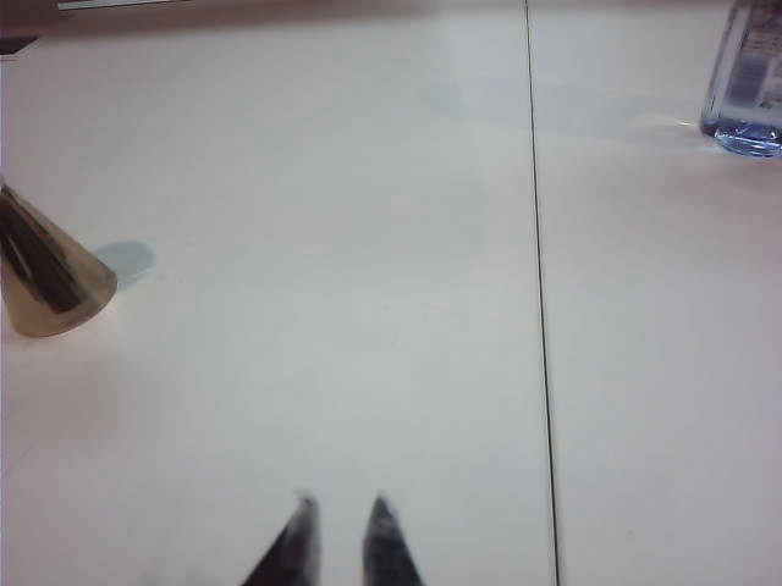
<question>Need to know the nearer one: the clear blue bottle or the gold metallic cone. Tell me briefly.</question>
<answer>Should be the gold metallic cone.</answer>
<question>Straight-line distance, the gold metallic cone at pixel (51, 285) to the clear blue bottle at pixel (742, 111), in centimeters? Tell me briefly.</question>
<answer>My estimate is 36.9 cm.</answer>
